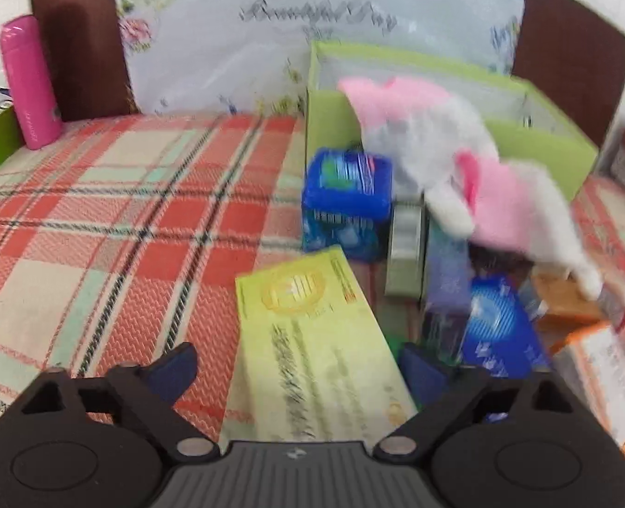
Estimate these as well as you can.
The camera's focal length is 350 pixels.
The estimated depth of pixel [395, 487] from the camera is 4.8 centimeters.
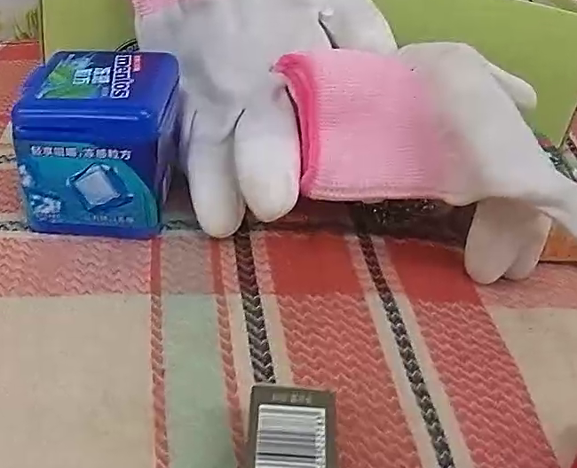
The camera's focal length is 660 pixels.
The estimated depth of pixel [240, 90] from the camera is 26.2 centimeters.
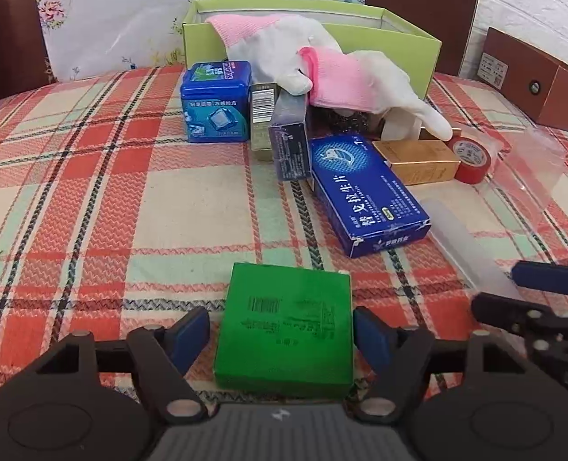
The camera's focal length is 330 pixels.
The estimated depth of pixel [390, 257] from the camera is 19.7 centimeters.
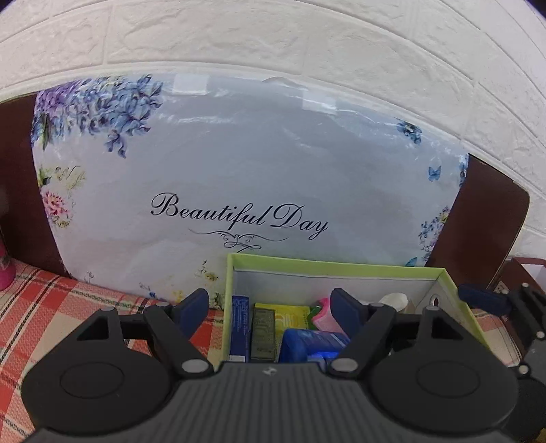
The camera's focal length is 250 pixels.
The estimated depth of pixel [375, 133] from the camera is 19.7 centimeters.
